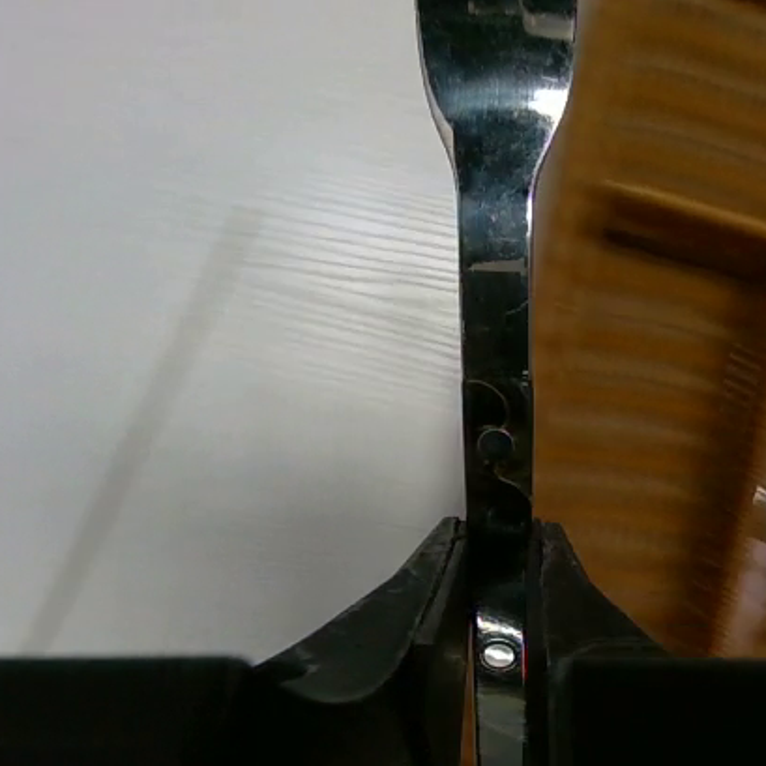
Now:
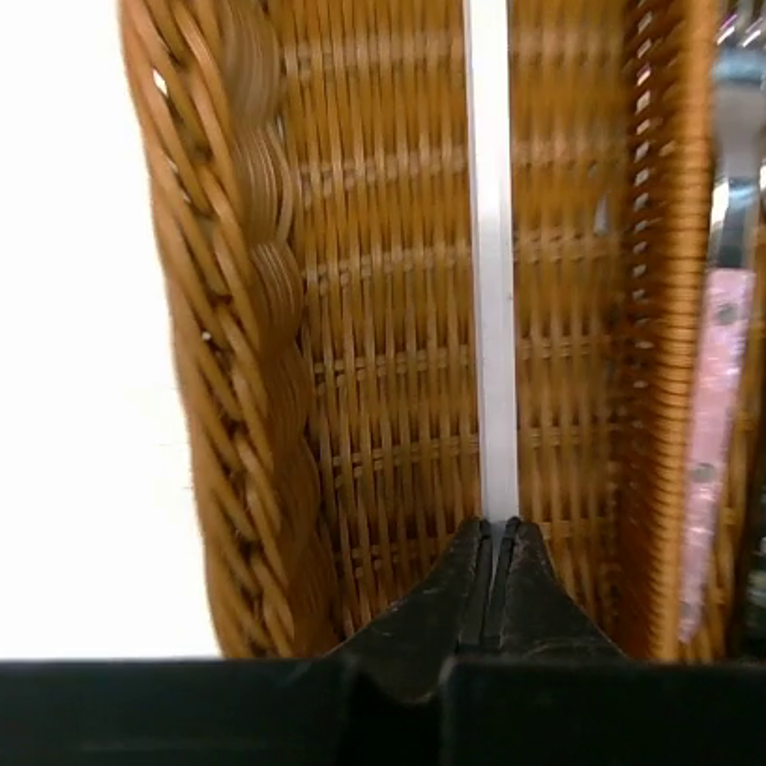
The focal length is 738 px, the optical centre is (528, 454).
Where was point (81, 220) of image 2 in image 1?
[385, 417]
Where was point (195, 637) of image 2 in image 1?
hidden
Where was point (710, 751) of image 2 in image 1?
on the gripper
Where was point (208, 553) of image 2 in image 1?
hidden
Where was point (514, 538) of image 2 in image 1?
on the gripper
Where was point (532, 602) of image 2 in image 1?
on the gripper
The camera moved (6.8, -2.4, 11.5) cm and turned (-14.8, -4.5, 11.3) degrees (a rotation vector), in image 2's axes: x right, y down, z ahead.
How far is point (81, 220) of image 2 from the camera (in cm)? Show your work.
In image 1: (385, 417)
Lens distortion: small
With the camera's turn undone = (385, 417) rotated by (14.8, 4.5, -11.3) degrees = (416, 246)
Shift in x = 416 - 81 = 335 px
Pixels from centre = 416 - 528 = -112 px
Depth = (focal length * move right - pixels from centre * move ahead) / shift = (738 * 6.8 - (-112) * 11.5) / 335 = (5018.4 - (-1288)) / 335 = 6306.4 / 335 = 18.8 cm
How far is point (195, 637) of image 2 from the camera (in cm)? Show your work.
In image 1: hidden, so can't triangulate
Depth ≈ 22.6 cm
